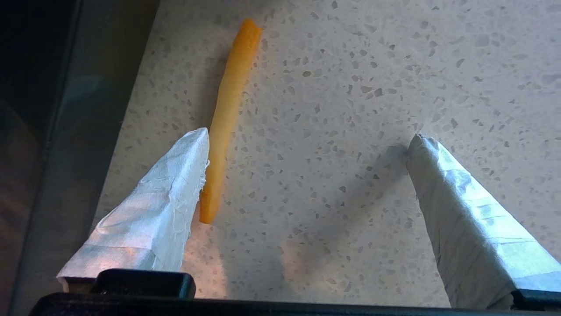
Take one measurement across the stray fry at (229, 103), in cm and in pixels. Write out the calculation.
Actual size ≈ 9.9 cm
Opposite edges: (200, 221), (251, 18)
Size in the image = √((251 − 200)² + (221 − 18)²) = 209 px
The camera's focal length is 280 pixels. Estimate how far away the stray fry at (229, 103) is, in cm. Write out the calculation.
Depth = focal length × actual size ÷ size in the image = 280 × 9.9 ÷ 209 = 13.3 cm
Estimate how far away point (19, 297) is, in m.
0.098
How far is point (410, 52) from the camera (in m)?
0.117
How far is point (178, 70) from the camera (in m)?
0.129
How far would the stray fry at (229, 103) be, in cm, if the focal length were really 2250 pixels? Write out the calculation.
Depth = focal length × actual size ÷ size in the image = 2250 × 9.9 ÷ 209 = 106.6 cm
